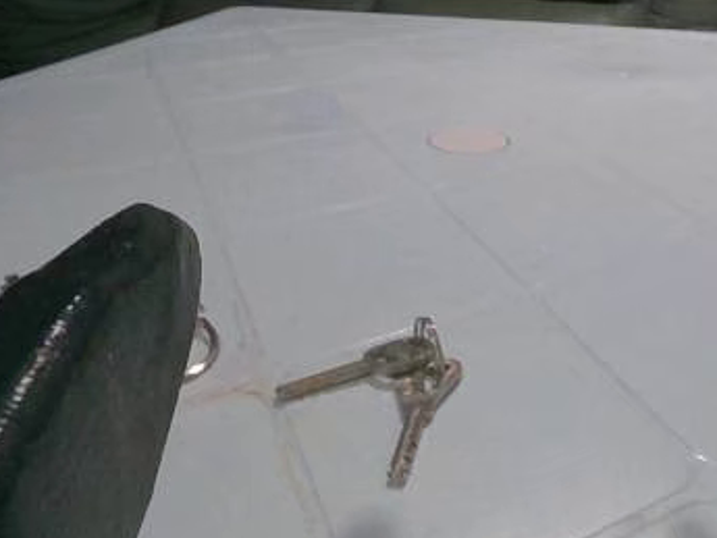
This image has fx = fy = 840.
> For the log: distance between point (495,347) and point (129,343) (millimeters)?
229 mm
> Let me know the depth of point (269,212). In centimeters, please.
40.6 cm
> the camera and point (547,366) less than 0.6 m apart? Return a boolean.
True
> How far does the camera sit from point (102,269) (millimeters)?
78 mm
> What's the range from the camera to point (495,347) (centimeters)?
29.6 cm
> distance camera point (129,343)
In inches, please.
3.1 in
